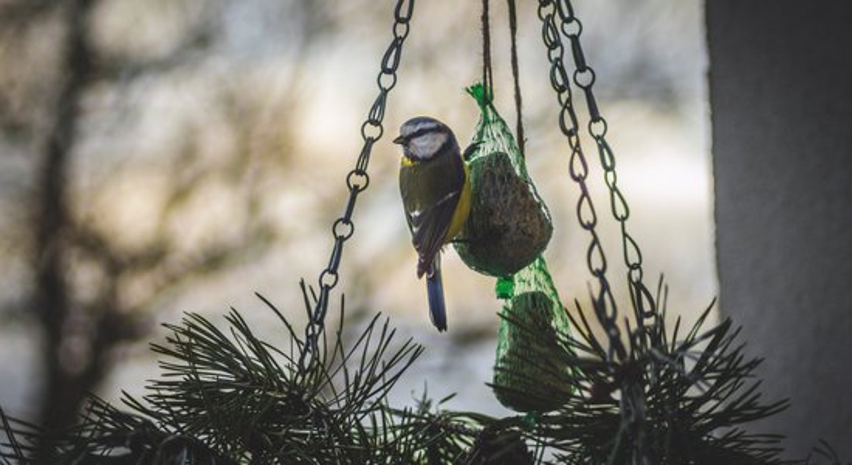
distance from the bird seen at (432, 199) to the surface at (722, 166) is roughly 6.9 in
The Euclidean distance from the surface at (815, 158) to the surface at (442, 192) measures 7.6 in.
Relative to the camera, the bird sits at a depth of 26.9 in.
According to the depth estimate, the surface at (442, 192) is 26.9 in from the camera.
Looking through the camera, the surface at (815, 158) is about 26.3 in away.
